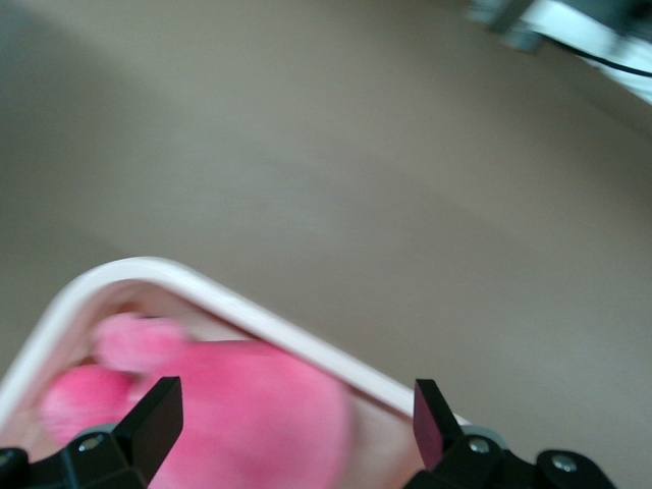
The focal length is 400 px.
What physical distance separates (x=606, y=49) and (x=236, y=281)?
503 mm

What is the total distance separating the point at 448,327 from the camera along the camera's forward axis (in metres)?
0.419

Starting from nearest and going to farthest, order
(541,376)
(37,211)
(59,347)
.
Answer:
(59,347) < (37,211) < (541,376)

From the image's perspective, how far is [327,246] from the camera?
41.3 centimetres

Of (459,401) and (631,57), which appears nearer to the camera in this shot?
(459,401)

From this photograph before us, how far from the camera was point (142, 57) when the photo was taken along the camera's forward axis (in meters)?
0.408

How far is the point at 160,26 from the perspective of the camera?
0.413m

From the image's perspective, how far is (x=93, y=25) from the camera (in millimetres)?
406

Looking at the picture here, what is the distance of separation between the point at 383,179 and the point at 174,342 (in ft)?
0.853

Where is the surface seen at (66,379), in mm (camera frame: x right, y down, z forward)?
(-200, 102, 297)

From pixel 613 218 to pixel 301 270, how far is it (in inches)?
14.28

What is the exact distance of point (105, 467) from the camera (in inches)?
3.82

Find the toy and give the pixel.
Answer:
(255, 428)

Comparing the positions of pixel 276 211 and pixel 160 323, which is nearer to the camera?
pixel 160 323

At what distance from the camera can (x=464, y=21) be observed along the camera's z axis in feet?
1.475

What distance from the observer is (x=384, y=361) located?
1.343ft

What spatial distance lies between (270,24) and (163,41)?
0.375 ft

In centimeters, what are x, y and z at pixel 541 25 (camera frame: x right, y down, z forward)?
(24.8, -25.7, 45.6)
